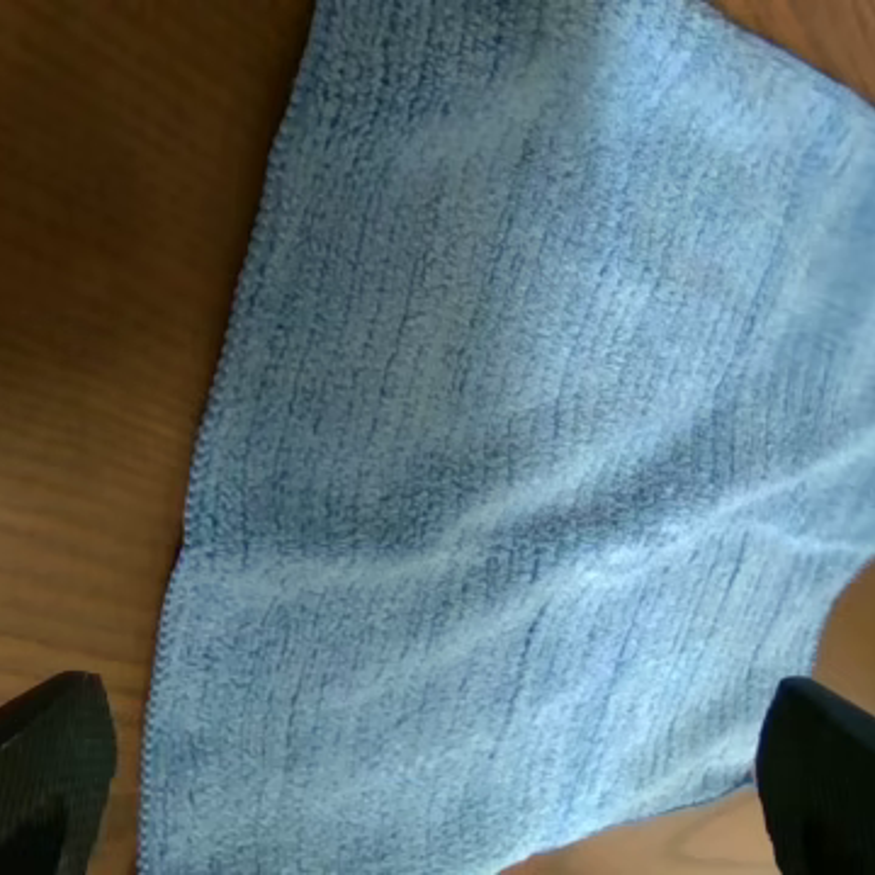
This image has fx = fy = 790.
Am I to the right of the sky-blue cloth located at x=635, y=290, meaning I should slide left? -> Nope
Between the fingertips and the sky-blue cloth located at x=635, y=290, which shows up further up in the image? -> The sky-blue cloth located at x=635, y=290
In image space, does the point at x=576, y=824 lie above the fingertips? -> Nope
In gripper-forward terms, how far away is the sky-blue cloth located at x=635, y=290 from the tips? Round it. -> 6 inches
